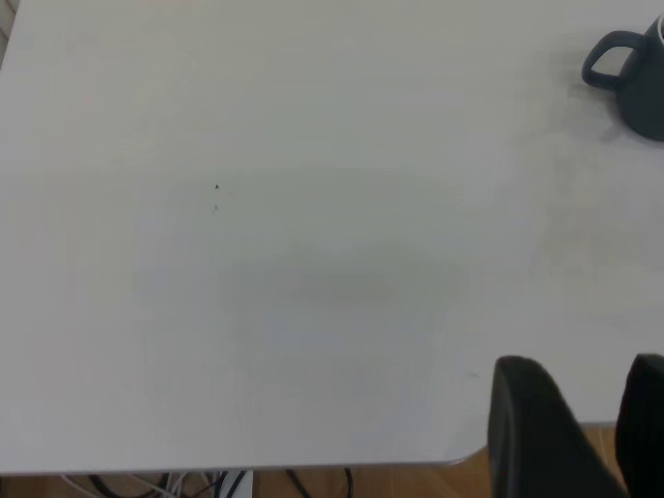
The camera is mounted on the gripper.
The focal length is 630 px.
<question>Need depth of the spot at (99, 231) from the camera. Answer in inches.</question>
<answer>Approx. 21.4 inches</answer>
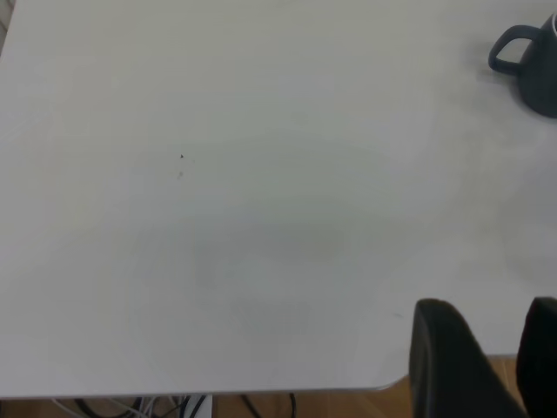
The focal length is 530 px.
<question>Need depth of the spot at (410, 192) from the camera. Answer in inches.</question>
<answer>Approx. 20.9 inches</answer>
